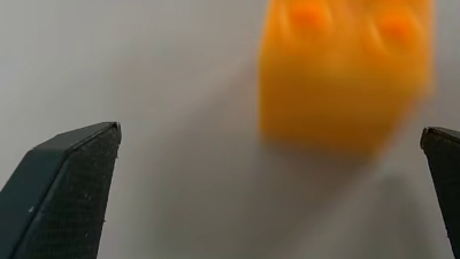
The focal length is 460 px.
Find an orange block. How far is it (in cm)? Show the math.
Position in the image: (346, 44)
Endpoints: (263, 35), (431, 54)
Apparent size = √((431 − 263)² + (54 − 35)²) = 169 px
Actual size ≈ 3.3 cm
Depth = focal length × actual size / apparent size = 460 × 3.3 / 169 = 9.0 cm
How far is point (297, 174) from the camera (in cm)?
10.9
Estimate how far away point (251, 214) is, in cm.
10.4
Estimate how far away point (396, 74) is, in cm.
8.5
